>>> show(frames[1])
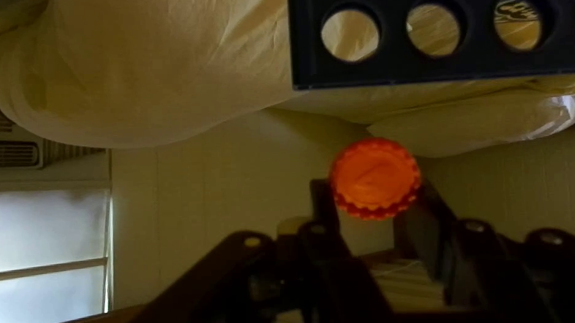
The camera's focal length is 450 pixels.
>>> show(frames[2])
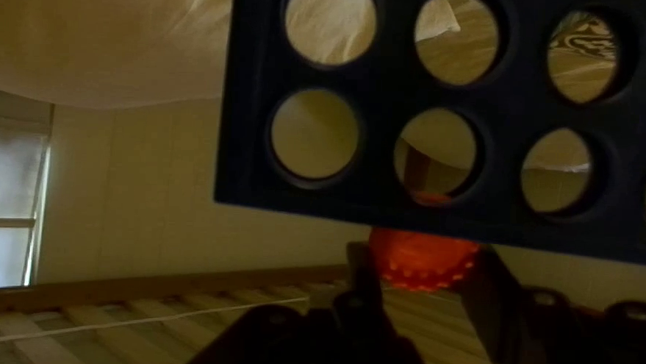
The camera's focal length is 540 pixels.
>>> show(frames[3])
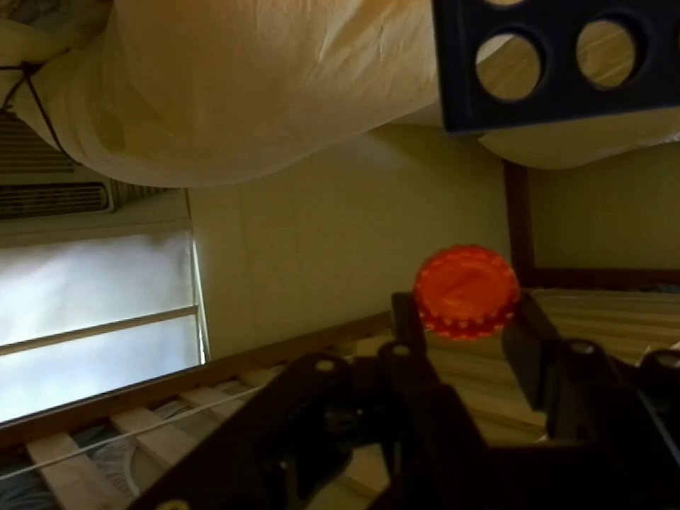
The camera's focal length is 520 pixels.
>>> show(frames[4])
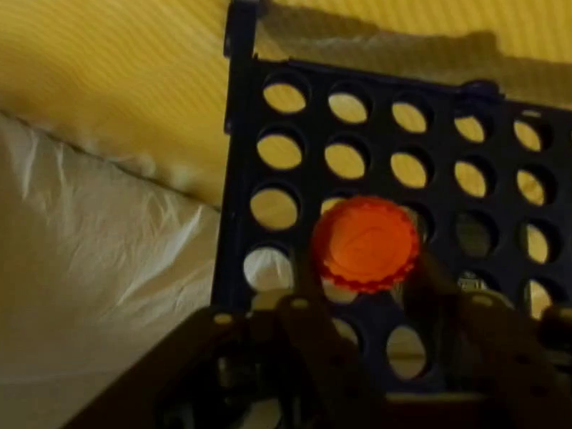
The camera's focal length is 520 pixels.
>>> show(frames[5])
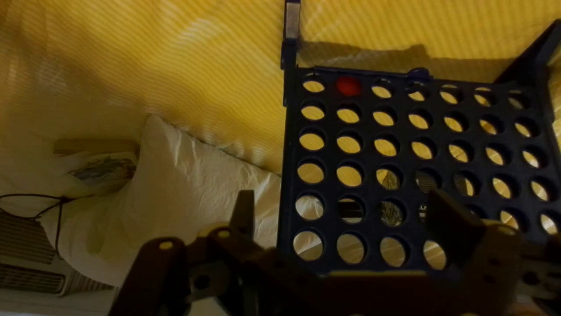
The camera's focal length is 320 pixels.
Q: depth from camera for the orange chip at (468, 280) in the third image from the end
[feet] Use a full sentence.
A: The camera's distance to the orange chip at (468, 280) in the third image from the end comes out to 0.5 ft.
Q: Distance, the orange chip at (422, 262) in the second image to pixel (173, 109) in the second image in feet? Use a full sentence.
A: The distance of the orange chip at (422, 262) in the second image from pixel (173, 109) in the second image is about 4.5 ft.
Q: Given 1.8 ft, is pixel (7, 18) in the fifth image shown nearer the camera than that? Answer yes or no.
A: yes
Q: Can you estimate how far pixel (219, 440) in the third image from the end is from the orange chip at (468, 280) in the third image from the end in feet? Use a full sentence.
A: A string stretched from the orange chip at (468, 280) in the third image from the end to pixel (219, 440) in the third image from the end would measure 0.3 ft.
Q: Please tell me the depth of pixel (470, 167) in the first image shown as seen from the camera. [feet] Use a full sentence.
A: Pixel (470, 167) in the first image shown is at a depth of 6.1 ft.
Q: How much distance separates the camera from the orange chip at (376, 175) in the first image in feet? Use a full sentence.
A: The camera sees the orange chip at (376, 175) in the first image at a depth of 0.5 ft.
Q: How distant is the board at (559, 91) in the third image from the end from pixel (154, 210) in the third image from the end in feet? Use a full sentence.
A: Pixel (154, 210) in the third image from the end and the board at (559, 91) in the third image from the end sit about 4.0 ft from each other.
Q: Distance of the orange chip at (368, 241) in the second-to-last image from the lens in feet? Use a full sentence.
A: The distance between the lens and the orange chip at (368, 241) in the second-to-last image is 0.5 ft.
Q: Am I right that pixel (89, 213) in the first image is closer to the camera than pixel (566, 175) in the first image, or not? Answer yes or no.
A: yes
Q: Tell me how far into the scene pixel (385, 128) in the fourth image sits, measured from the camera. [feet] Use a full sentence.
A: The estimated depth of pixel (385, 128) in the fourth image from the camera is 0.9 ft.
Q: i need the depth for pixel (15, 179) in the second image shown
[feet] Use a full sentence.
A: Looking through the camera, pixel (15, 179) in the second image shown is about 3.9 ft away.
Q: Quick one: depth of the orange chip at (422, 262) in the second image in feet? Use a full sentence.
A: Measured from the camera, the orange chip at (422, 262) in the second image is 0.5 ft away.
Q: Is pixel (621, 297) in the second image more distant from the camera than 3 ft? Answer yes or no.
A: yes
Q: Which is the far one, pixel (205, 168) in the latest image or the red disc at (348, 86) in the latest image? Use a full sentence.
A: Comparing the red disc at (348, 86) in the latest image and pixel (205, 168) in the latest image, the more distant object is pixel (205, 168) in the latest image.
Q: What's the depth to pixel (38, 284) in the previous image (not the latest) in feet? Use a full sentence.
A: Pixel (38, 284) in the previous image (not the latest) is at a depth of 1.5 ft.
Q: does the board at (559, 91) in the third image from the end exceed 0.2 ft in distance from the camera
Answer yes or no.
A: yes
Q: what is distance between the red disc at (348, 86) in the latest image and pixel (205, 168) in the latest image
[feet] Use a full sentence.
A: The distance separating the red disc at (348, 86) in the latest image and pixel (205, 168) in the latest image is roughly 0.9 ft.
